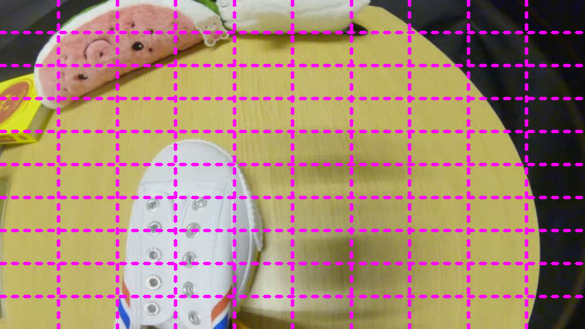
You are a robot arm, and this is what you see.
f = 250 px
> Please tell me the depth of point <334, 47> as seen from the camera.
Around 0.278 m.
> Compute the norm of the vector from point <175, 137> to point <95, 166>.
Around 0.099 m.
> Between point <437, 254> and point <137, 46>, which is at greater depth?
Point <137, 46>.
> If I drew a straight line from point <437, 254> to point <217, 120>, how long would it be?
Around 0.229 m.
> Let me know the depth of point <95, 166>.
Around 0.202 m.
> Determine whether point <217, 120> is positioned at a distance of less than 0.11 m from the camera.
No.
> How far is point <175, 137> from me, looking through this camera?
Around 0.212 m.
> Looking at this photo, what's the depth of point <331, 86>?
Around 0.241 m.
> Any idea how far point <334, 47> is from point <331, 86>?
Around 0.088 m.
